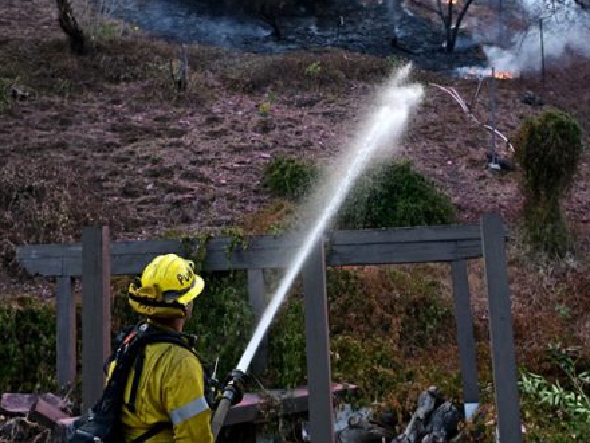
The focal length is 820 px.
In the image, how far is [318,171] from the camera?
13.0 meters

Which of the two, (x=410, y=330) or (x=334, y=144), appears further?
(x=334, y=144)

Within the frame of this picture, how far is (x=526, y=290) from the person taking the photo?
9.42 m

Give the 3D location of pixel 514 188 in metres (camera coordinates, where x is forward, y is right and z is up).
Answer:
(13.63, 3.72, 0.56)

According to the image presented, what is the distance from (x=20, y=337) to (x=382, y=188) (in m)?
5.25

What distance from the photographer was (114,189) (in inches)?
504

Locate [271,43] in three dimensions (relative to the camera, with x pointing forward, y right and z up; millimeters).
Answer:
(21428, -612, 4679)

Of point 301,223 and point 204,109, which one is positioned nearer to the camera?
point 301,223

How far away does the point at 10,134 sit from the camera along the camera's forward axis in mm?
14415

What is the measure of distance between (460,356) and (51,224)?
7.17 metres

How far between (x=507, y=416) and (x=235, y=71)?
46.9ft

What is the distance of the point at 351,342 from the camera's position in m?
7.85

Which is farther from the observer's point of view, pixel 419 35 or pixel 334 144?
pixel 419 35

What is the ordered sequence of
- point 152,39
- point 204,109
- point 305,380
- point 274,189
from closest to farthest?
point 305,380 → point 274,189 → point 204,109 → point 152,39

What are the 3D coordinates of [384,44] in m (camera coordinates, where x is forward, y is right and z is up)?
(21.66, 2.39, 4.73)

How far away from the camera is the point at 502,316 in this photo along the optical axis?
5.02 metres

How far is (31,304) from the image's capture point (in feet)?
28.1

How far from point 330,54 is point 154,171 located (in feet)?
25.3

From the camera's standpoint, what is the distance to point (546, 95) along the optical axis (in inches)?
737

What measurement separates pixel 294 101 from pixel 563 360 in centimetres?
1035

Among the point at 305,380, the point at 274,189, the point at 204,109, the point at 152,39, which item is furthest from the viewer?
the point at 152,39

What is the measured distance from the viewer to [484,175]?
1415cm

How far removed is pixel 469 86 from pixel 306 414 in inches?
549
